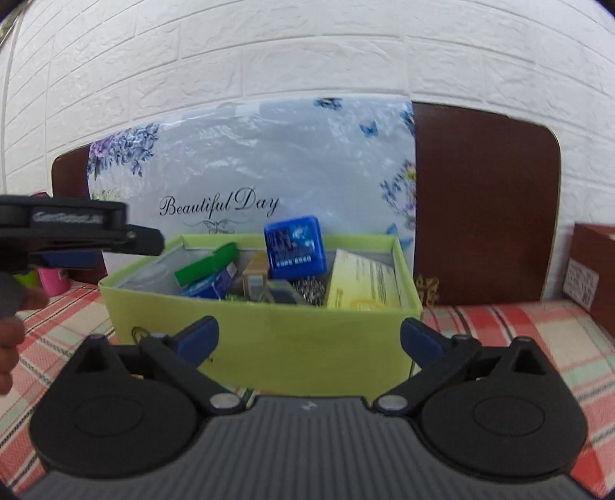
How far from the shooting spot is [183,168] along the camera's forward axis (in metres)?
0.330

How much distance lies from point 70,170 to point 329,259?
488 millimetres

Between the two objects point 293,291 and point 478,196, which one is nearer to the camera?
point 293,291

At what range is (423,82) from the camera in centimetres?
27.6

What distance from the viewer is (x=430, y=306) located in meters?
0.331

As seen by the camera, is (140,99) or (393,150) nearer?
(393,150)

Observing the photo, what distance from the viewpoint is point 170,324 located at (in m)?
0.206

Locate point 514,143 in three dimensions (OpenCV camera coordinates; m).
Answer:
(0.246, -0.125, 0.257)

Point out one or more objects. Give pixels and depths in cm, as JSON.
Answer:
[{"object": "brown carton", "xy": [256, 275], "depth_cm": 26.4}, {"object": "yellow leaflet box", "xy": [365, 281], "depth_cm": 25.9}]

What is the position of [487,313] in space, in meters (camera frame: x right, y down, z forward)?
(0.214, 0.077, 0.286)

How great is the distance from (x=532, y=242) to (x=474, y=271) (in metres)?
0.095

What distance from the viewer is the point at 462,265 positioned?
0.312 metres

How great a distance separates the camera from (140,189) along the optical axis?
34.8 cm

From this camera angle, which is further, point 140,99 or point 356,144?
point 140,99

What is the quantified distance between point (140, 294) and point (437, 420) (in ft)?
0.741

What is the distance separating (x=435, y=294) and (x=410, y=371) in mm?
170

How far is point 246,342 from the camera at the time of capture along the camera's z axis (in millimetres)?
196

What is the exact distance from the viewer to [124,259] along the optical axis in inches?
15.51
